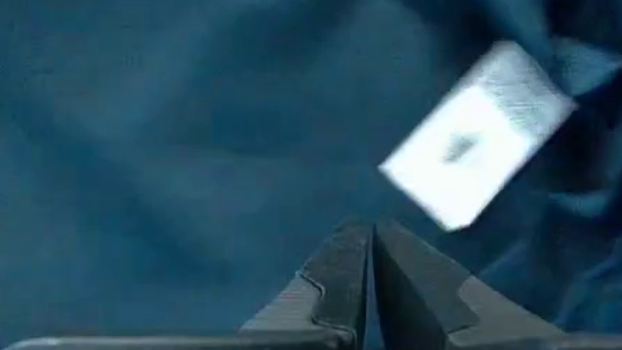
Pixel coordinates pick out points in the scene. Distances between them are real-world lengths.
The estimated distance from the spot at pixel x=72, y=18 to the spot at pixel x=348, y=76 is 8.9 centimeters.
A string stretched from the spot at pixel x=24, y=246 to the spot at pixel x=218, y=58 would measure 8.7 centimeters.
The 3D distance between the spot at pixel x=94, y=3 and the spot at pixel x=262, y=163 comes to 7.3 centimeters.
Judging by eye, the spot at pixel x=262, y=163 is 16.3 centimeters from the camera.
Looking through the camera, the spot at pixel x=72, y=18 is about 13.8 centimeters away.
